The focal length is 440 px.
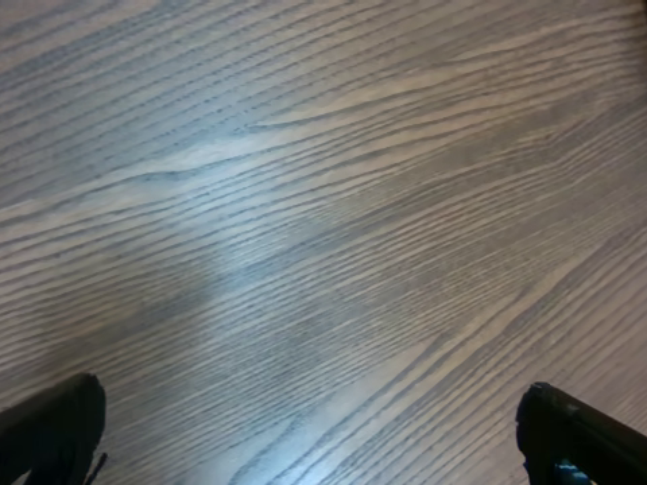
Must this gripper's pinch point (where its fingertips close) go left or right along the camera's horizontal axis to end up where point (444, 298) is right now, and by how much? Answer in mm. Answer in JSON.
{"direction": "right", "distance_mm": 81}

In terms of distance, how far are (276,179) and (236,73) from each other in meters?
0.065

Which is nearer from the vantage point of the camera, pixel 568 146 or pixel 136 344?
pixel 136 344

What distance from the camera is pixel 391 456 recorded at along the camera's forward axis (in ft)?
0.890

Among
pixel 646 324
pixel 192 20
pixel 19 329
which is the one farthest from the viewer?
pixel 646 324

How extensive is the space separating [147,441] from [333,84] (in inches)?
8.97

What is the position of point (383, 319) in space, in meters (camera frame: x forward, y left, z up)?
(0.273, -0.037, -0.048)

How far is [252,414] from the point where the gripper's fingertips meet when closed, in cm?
16.7

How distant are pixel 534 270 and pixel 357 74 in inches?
7.14

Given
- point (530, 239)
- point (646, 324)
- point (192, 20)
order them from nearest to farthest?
1. point (192, 20)
2. point (530, 239)
3. point (646, 324)

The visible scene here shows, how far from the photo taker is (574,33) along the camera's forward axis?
1.076ft

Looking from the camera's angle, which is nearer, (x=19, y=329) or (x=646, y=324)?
(x=19, y=329)

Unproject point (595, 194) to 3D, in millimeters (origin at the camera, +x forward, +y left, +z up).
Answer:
(330, -203, 36)

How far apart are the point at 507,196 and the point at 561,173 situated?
52mm

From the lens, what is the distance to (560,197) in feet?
1.047

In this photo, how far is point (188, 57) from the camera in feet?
0.787

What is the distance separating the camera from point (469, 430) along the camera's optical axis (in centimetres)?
29.0

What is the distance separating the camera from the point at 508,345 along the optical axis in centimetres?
30.2

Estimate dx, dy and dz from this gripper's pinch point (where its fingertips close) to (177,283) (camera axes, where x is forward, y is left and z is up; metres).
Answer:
(0.140, 0.076, 0.012)

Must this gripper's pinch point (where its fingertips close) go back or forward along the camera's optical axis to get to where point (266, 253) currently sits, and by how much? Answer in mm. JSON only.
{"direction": "forward", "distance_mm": 155}

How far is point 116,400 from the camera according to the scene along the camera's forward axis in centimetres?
22.3

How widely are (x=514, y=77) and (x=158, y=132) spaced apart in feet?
0.795

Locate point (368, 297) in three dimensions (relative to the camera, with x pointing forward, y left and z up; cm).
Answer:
(27.0, -2.7, -3.3)

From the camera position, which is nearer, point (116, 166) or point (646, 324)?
point (116, 166)

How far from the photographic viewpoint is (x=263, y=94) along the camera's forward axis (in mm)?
253

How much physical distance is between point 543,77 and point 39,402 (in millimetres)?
353

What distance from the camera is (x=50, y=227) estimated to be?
216mm
